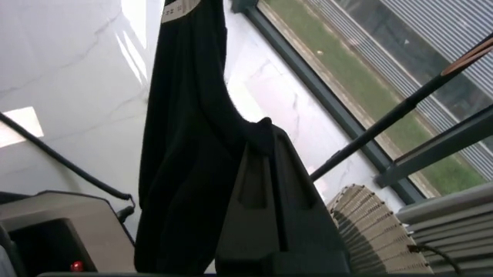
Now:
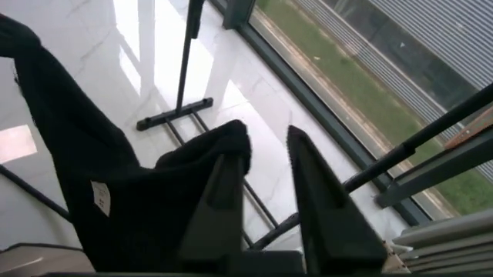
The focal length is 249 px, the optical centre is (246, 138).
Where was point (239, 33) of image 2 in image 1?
[247, 17]
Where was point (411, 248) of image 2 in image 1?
[407, 225]
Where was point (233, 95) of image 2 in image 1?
[241, 75]
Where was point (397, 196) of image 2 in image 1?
[394, 176]
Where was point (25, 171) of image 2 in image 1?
[44, 134]
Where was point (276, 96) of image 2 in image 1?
[282, 79]
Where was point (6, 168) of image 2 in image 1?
[28, 130]
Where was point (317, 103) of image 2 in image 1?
[322, 87]
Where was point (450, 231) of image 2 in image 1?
[444, 208]
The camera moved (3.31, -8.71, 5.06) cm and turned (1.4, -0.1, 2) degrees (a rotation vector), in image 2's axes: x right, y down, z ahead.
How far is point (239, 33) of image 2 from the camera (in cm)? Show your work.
Same point in image 1: (247, 17)
Lens distortion: small
With the camera's turn undone = (247, 17) rotated by (-1.4, 0.1, -2) degrees = (243, 24)
Shift in y = 24 − 33 = -9 px, too small to triangulate
Estimated depth ≈ 183.4 cm
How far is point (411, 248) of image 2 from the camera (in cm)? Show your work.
Same point in image 1: (407, 225)
Lens distortion: small
With the camera's turn undone = (407, 225) rotated by (-1.4, 0.1, -2) degrees = (412, 226)
Shift in y = 226 − 248 = -22 px
Pixels from centre = 226 − 138 = 88 px
Depth = (focal length × move down − pixels from centre × move ahead) ÷ shift = (249 × (-8.71) − 88 × 5.06) ÷ (-22) = (-2168.79 − 445.28) ÷ (-22) = -2614.07 ÷ (-22) = 118.8 cm
